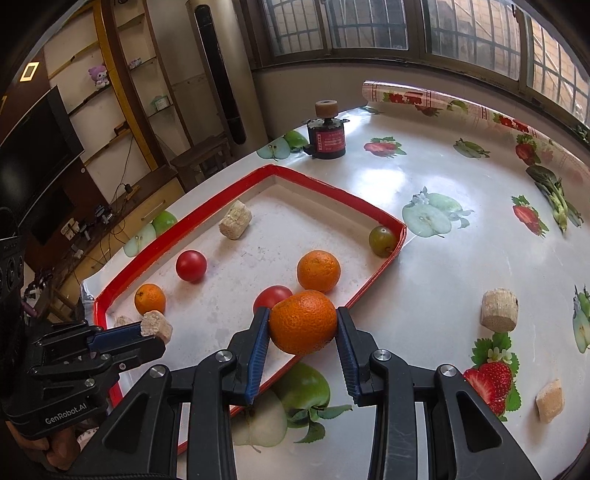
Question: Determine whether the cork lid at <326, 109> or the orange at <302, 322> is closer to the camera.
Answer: orange

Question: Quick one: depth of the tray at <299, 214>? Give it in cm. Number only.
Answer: 25.5

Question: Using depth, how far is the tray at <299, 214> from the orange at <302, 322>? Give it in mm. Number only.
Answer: 171

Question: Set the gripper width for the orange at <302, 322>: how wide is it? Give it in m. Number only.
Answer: 0.035

